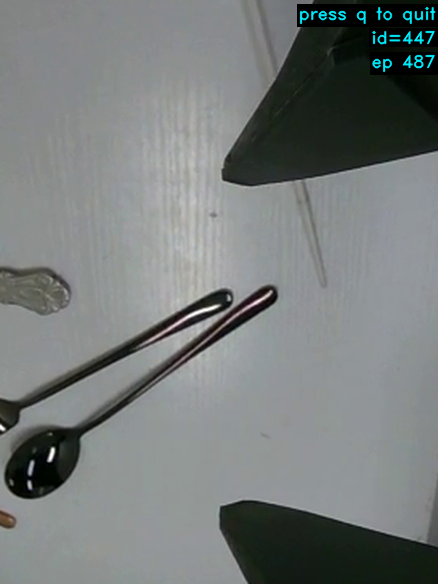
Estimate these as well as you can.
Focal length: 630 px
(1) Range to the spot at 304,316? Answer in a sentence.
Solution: I'd say 0.352 m.
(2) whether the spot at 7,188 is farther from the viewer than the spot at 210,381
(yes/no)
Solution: No
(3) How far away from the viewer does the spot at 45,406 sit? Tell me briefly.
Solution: Roughly 0.377 m.
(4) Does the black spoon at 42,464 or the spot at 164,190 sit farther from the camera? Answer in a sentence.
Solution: It's the black spoon at 42,464.
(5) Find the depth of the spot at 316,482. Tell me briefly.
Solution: Maybe 0.404 m.
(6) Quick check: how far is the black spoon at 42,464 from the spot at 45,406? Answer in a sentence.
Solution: It's about 0.035 m.
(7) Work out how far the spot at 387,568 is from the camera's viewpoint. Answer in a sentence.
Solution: That's 0.114 m.
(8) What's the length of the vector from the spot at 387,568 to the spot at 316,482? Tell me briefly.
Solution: approx 0.301 m
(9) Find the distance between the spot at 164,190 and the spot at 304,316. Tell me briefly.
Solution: 0.104 m
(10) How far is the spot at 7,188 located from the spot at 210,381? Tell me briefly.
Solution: Roughly 0.157 m.
